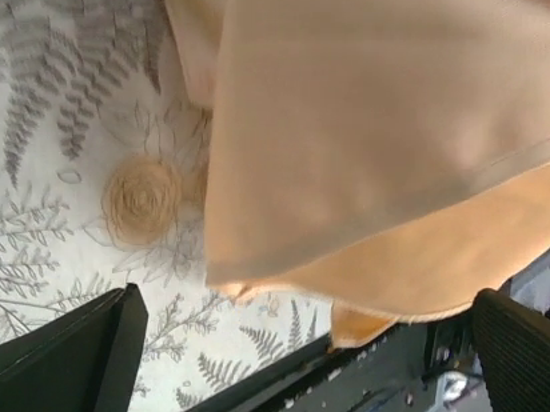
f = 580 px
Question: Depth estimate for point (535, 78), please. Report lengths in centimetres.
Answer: Approx. 12.1 cm

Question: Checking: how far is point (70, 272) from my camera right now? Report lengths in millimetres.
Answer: Approx. 223 mm

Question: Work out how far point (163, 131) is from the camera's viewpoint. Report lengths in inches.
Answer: Approx. 9.5 in

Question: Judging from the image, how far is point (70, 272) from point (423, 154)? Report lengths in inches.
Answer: Approx. 5.9 in

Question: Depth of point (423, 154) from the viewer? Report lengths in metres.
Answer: Approx. 0.134 m

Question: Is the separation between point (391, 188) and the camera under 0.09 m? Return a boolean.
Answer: False

